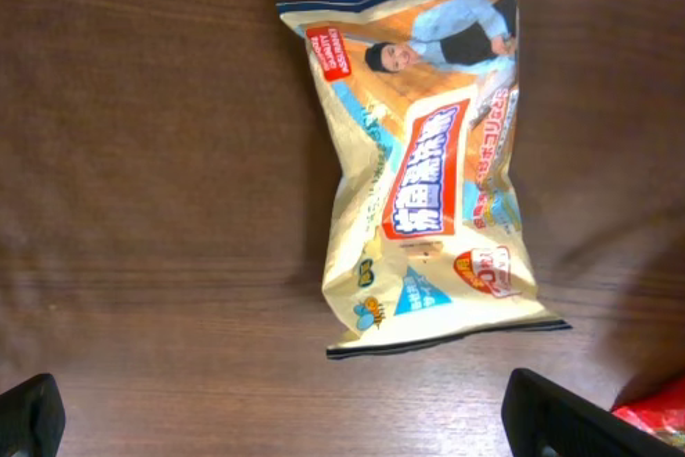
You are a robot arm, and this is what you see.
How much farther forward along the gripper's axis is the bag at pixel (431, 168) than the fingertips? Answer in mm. 169 mm
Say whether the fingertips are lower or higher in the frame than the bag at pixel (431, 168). lower
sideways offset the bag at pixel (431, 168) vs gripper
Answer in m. right by 0.080 m
